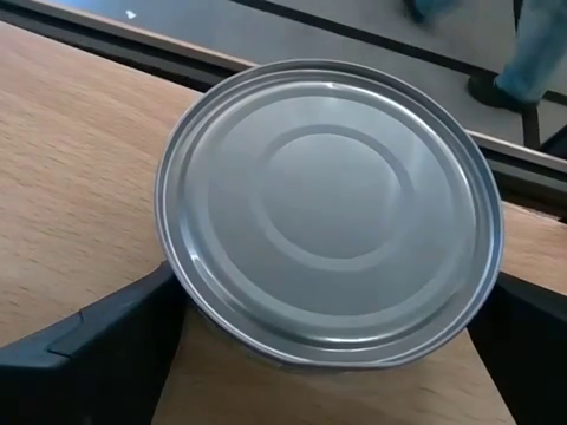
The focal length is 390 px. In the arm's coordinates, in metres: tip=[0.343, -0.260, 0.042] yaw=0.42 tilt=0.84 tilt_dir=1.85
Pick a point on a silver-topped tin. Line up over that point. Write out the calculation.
Silver-topped tin: at (328, 213)
Going straight down, the gripper lands at: (325, 277)
Gap right in the picture ~ -0.004 m
Gap up in the picture ~ 0.010 m
Picture right, in the arm's axes = (cos(yaw), sin(yaw)) = (cos(0.42), sin(0.42)) = (0.913, 0.408)
Picture up, in the arm's axes = (-sin(yaw), cos(yaw)) = (-0.408, 0.913)
Move = gap right * picture right + gap up * picture up = -0.004 * (0.913, 0.408) + 0.010 * (-0.408, 0.913) = (-0.008, 0.007) m
Target = tip + move = (0.343, -0.260) + (-0.008, 0.007) = (0.335, -0.253) m
Distance to move = sqrt((-0.008)**2 + 0.007**2) = 0.011 m
Already lined up (within 0.02 m)? 0.011 < 0.02, so yes
